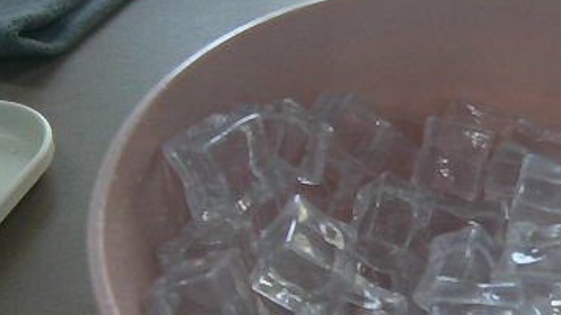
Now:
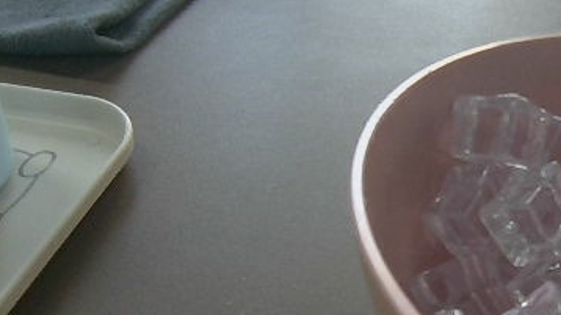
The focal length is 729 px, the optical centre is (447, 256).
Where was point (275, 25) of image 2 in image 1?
[215, 27]
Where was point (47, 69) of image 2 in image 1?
out of view
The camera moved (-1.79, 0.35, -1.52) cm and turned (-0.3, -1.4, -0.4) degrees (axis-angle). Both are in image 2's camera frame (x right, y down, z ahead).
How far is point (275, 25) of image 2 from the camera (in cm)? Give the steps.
Same point in image 1: (215, 27)
Lens distortion: small
Without the rotation = (215, 27) rotated by (0.3, 1.4, 0.4) degrees = (236, 23)
Parallax in x = 236 − 275 = -39 px
Pixels from centre = 236 − 447 = -211 px
Depth = (focal length × move right − pixels from centre × move ahead) ÷ parallax = (729 × (-1.79) − (-211) × (-1.52)) ÷ (-39) = (-1304.91 − 320.72) ÷ (-39) = -1625.63 ÷ (-39) = 41.7 cm
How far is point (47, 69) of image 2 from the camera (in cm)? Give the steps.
Same point in image 1: out of view, so can't triangulate
Depth by eye ≈ 37.6 cm
